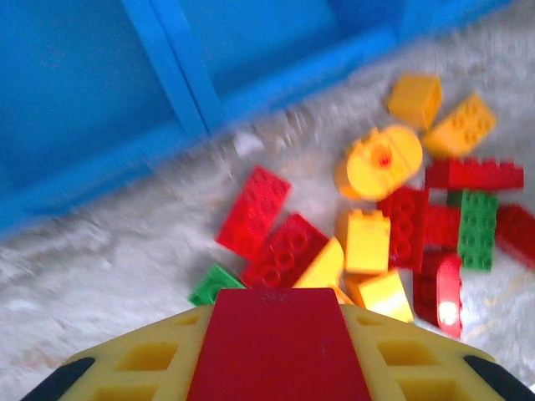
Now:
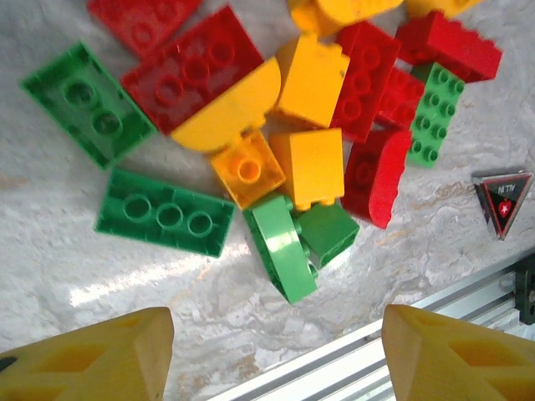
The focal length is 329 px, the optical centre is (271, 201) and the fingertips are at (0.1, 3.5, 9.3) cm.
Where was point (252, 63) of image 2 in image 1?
[320, 242]
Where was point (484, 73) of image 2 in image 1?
[511, 188]
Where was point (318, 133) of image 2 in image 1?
[380, 280]
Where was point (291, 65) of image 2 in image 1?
[347, 239]
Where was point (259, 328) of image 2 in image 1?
out of view
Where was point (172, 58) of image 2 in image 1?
[268, 256]
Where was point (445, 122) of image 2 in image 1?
[488, 233]
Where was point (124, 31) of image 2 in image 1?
[237, 246]
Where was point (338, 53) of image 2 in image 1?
[381, 219]
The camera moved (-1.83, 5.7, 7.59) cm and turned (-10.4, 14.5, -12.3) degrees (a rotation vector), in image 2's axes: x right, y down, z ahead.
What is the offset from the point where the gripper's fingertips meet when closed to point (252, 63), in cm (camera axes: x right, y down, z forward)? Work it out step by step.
Match in image 1: (320, 242)
Lens distortion: small
With the camera's turn undone = (320, 242) rotated by (10.4, -14.5, 12.3) degrees = (233, 183)
Disparity in y = 183 - 63 = 120 px
Pixels from centre = 183 - 201 = -18 px
Depth = (focal length × move down - pixels from centre × move ahead) / disparity = (329 × 5.7 - (-18) × 7.59) / 120 = (1875.3 - (-136.62)) / 120 = 2011.92 / 120 = 16.8 cm
Right of the camera = (x - centre x) × depth / focal length = (252 - 271) × 16.8 / 329 = -1.0 cm
Down from the camera = (y - centre y) × depth / focal length = (63 - 201) × 16.8 / 329 = -7.0 cm
Offset = (right, down, depth) - fingertips = (-1.0, -7.0, 16.8) - (0.1, 3.5, 9.3) = (-1.1, -10.5, 7.5) cm
If I closed now, would that point be between the fingertips? no
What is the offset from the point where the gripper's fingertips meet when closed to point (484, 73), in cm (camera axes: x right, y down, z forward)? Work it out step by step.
Match in image 1: (511, 188)
Lens distortion: small
With the camera's turn undone = (511, 188) rotated by (10.4, -14.5, 12.3) degrees = (407, 171)
Disparity in y = 171 - 73 = 98 px
Pixels from centre = 171 - 201 = -30 px
Depth = (focal length × move down - pixels from centre × move ahead) / disparity = (329 × 5.7 - (-30) × 7.59) / 98 = (1875.3 - (-227.7)) / 98 = 2103 / 98 = 21.5 cm
Right of the camera ≈ 14.1 cm
Down from the camera ≈ -8.4 cm
Offset = (right, down, depth) - fingertips = (14.1, -8.4, 21.5) - (0.1, 3.5, 9.3) = (14.0, -11.9, 12.2) cm
If I closed now, would that point be between the fingertips? no
